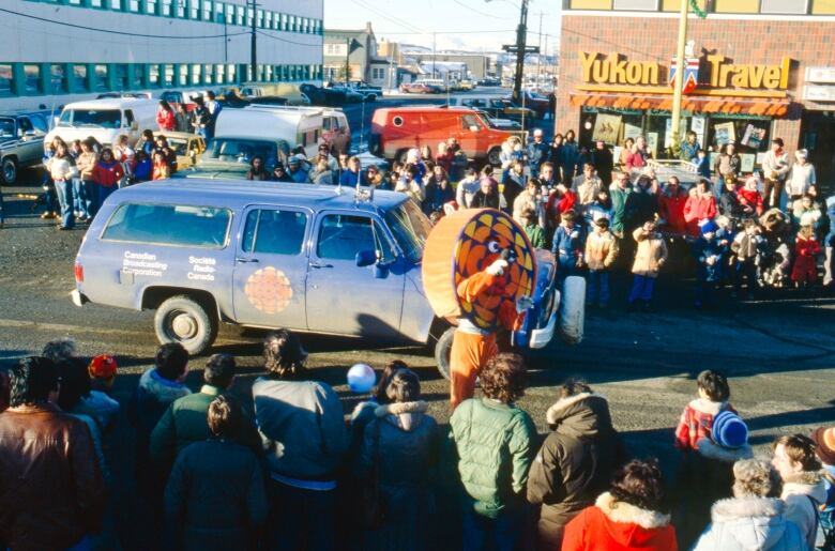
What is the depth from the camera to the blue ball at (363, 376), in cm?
616.0
